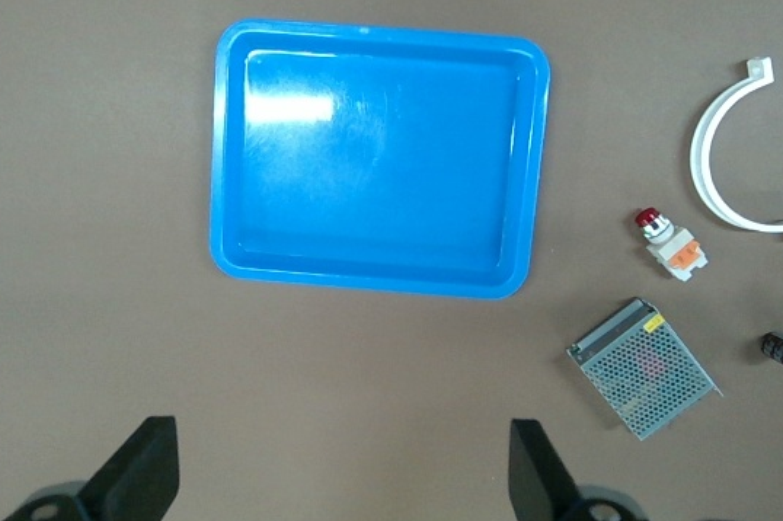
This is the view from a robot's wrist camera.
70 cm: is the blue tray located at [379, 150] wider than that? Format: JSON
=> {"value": false}
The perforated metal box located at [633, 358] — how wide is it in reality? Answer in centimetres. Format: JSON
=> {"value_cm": 9.8}
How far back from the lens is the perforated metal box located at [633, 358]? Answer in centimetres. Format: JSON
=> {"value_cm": 58.8}
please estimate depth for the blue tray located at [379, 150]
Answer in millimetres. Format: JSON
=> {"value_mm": 600}
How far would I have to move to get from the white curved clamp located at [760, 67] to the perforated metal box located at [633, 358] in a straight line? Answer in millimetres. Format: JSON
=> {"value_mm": 320}
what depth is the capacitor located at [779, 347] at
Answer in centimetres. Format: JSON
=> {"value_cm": 58.8}
